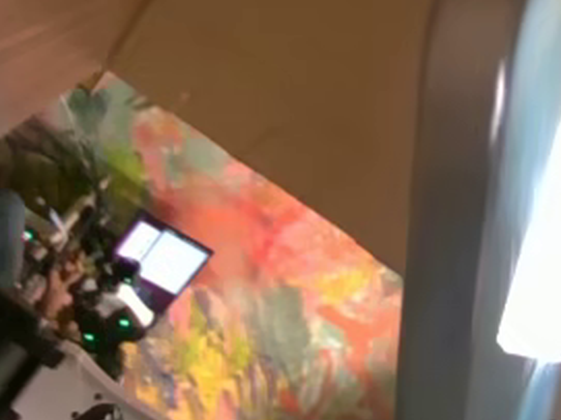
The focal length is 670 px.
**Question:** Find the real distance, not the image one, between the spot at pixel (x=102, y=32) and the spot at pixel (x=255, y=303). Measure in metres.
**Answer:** 2.057 metres

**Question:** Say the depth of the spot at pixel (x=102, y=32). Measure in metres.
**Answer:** 0.791 metres

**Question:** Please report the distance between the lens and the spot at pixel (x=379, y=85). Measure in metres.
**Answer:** 0.913 metres

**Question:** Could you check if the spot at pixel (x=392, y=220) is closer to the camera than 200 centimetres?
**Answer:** yep

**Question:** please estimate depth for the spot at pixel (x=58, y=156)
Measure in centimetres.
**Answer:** 239.5 centimetres

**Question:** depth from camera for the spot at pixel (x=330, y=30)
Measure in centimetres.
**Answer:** 88.7 centimetres

